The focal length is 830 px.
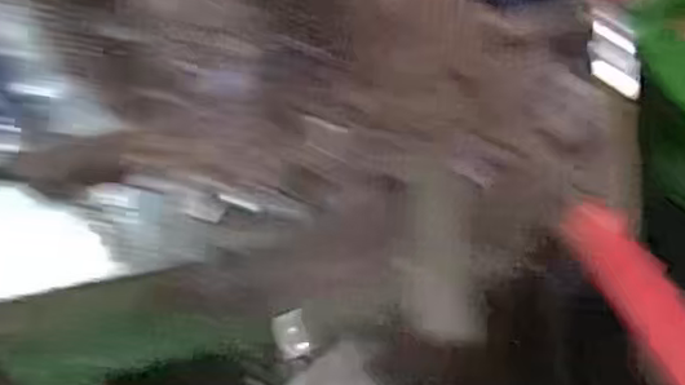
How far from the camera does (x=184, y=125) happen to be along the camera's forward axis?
1.749 ft

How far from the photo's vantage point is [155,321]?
1.866 ft

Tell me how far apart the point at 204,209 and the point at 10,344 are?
0.157m

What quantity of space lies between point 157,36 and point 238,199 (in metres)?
0.113

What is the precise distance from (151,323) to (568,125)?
30.4 cm

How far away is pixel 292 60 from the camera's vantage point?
520mm

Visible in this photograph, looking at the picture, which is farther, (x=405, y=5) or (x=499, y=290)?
(x=499, y=290)

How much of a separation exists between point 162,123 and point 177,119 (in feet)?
0.034

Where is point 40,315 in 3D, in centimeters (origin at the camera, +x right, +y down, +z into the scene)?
(-19.3, 7.9, 55.4)

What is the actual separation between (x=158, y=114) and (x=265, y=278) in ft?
0.410

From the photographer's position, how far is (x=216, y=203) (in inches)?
20.49

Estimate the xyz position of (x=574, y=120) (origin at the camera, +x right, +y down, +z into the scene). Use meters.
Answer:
(0.149, -0.046, 0.519)

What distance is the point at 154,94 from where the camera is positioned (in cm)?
53.0

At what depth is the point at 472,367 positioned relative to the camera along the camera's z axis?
0.532 m

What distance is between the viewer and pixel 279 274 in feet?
1.778

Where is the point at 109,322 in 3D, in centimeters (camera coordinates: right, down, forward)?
(-15.3, 8.5, 56.6)

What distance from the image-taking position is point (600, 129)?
1.714ft

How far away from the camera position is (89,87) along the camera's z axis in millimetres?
531

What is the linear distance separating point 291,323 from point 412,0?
203mm

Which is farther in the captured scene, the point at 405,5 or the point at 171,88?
the point at 171,88
